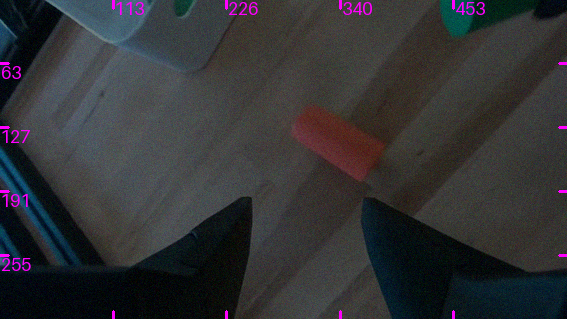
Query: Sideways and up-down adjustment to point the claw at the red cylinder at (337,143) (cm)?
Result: 2.5 to the right and 0.1 up
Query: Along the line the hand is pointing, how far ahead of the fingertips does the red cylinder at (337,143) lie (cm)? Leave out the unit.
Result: 9.0
